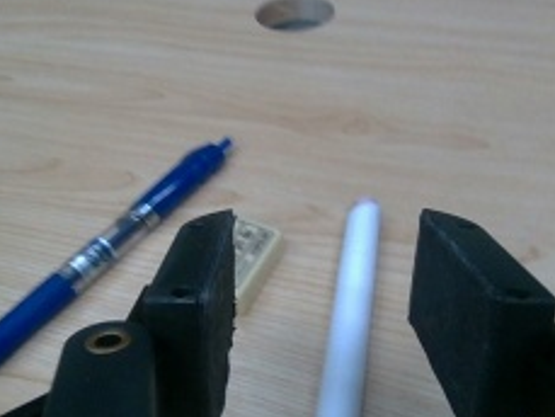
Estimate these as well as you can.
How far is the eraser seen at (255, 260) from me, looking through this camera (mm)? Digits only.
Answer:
181
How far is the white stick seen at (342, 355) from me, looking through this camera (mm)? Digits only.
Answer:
158
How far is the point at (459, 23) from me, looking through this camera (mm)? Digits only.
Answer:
313
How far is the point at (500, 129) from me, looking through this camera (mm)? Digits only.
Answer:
242
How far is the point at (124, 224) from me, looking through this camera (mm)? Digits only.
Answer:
202
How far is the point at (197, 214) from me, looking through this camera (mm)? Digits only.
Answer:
217
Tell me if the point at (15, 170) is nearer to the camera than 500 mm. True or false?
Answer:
True
